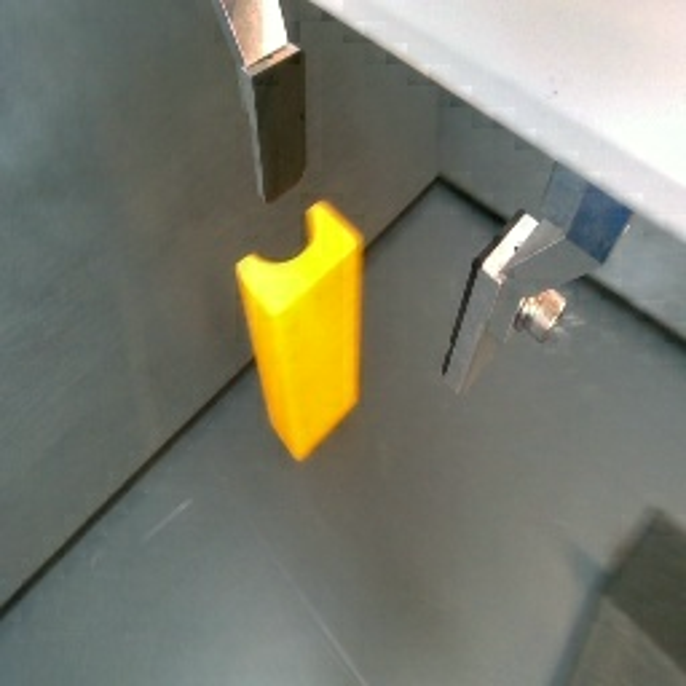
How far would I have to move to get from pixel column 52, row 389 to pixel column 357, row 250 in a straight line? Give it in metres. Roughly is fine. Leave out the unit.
0.16
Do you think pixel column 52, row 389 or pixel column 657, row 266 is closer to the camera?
pixel column 52, row 389
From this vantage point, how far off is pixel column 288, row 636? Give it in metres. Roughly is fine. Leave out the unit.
0.20
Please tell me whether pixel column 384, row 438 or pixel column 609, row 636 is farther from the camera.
pixel column 384, row 438
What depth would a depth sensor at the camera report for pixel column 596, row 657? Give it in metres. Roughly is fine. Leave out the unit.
0.19
